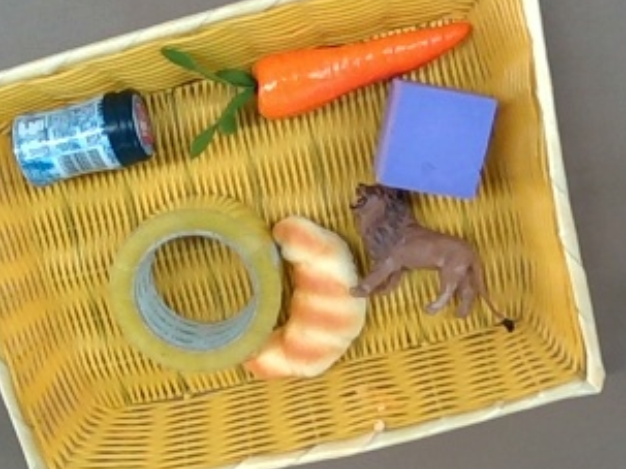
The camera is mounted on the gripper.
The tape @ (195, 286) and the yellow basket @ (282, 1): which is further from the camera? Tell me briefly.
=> The tape, I'd say.
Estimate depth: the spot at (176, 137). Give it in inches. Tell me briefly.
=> Looks like 21.5 in.
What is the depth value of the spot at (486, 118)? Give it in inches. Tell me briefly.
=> 18.6 in or so.
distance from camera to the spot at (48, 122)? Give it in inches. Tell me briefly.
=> Estimated at 19.7 in.
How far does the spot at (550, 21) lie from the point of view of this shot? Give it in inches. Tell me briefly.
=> Depth: 20.4 in.
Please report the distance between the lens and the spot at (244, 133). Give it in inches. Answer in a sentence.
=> That's 21.4 in.
